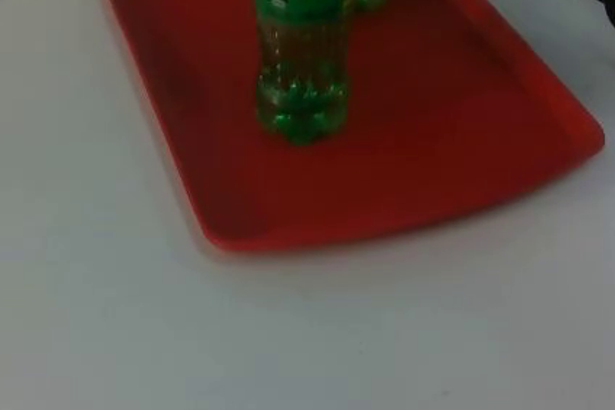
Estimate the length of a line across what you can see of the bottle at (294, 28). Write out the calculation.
Real size ≈ 5.3 cm
Edges: (258, 28), (348, 28)
Size in pixels = 348 − 258 = 90 px
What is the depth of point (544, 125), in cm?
57.4
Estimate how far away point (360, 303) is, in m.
0.501
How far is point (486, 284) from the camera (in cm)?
50.2
